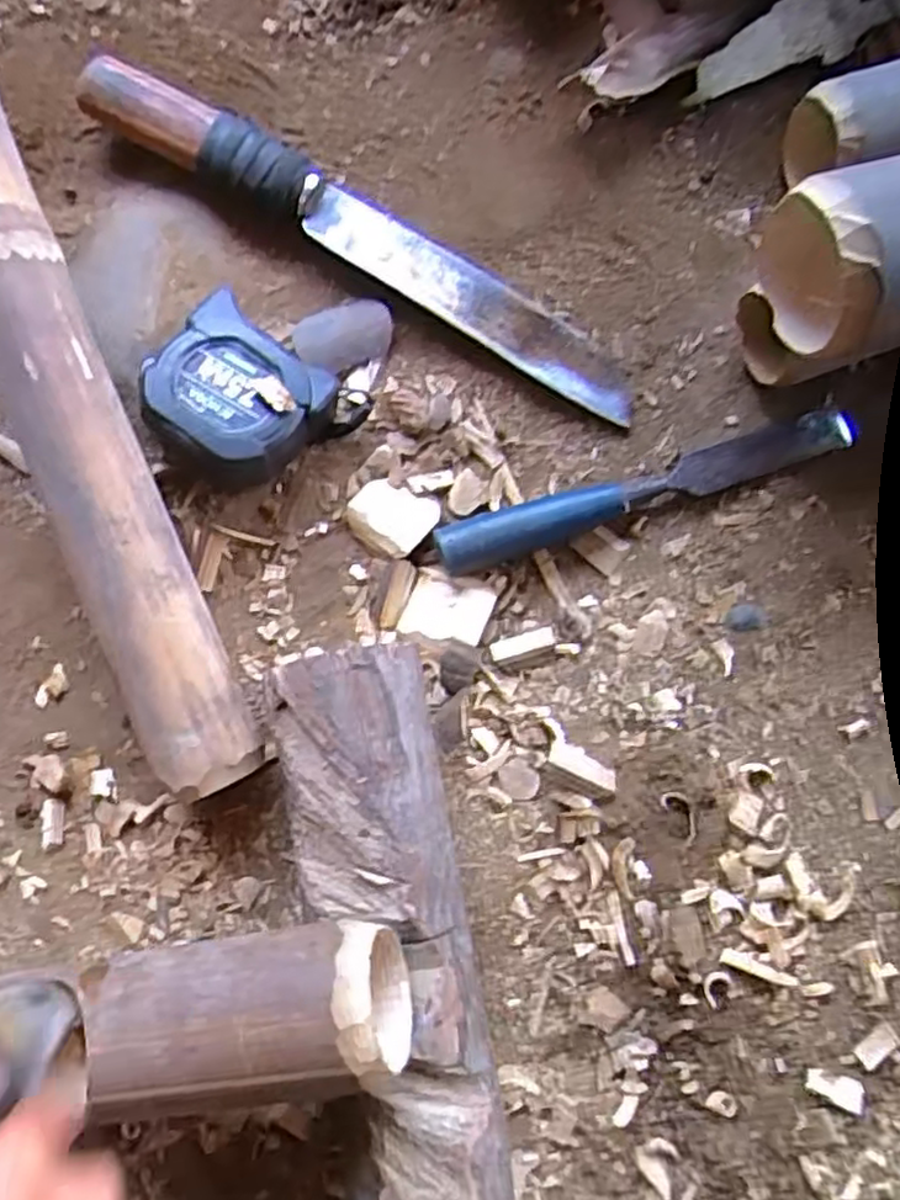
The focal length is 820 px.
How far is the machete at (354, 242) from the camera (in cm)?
45.2
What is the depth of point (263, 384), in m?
0.404
